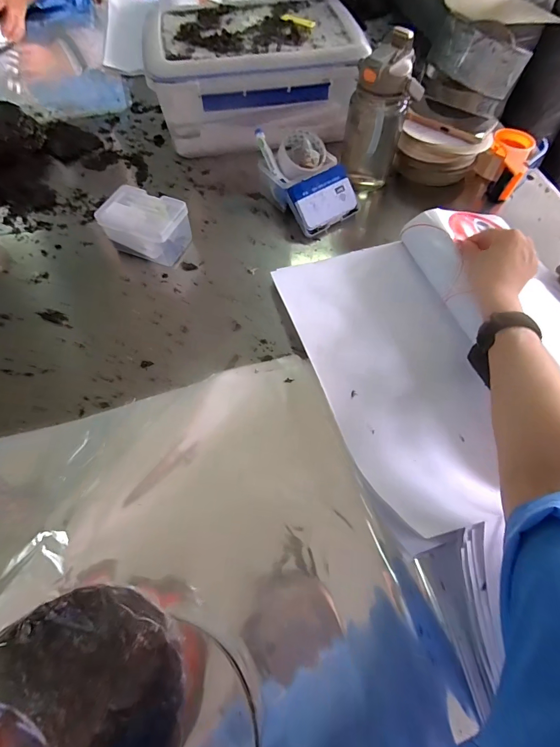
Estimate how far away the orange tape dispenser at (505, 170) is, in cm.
69.1
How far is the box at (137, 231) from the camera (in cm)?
59.7
